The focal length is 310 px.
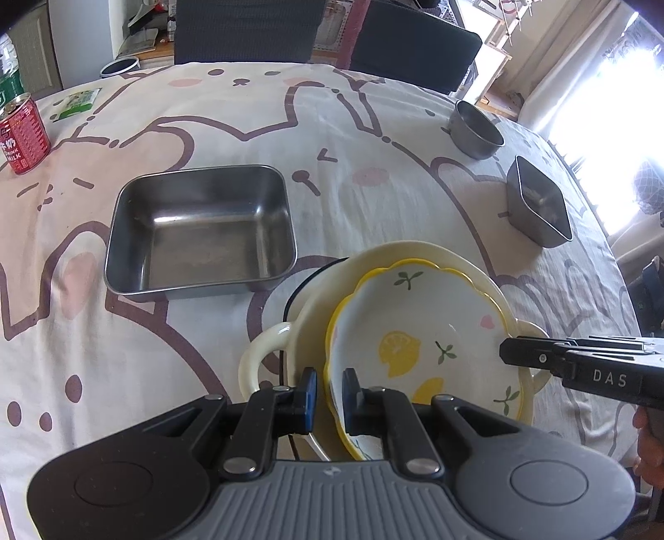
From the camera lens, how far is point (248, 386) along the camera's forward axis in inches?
5.47

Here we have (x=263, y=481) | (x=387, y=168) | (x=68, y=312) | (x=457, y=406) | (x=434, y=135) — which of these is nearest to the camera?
(x=263, y=481)

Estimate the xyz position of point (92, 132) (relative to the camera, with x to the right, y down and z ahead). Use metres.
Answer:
(-0.300, -0.215, 0.258)

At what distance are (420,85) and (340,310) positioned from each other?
104.8cm

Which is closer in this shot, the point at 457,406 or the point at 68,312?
the point at 457,406

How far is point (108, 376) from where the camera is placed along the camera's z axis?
0.18 meters

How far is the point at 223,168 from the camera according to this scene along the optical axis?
0.22m

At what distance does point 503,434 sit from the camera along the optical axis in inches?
2.76

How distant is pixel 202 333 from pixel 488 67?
2.57 metres

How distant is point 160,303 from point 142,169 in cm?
15.7

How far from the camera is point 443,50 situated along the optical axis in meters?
0.69

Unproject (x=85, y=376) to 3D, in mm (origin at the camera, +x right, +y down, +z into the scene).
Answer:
(-184, 55, 175)

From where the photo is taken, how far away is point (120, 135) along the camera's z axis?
26.7 cm

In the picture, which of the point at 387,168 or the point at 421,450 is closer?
the point at 421,450

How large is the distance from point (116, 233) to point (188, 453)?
0.20 metres

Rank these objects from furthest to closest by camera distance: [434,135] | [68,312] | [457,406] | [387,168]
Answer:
[434,135]
[387,168]
[68,312]
[457,406]

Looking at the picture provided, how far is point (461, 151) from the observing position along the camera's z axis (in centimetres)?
40.2

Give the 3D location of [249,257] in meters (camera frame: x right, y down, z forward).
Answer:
(-0.067, -0.038, 0.247)

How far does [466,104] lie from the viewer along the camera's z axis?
1.321 ft

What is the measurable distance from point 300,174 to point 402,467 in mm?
296

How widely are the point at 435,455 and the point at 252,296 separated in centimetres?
19.8

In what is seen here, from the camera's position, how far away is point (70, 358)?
0.17m

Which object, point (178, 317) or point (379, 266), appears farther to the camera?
point (178, 317)
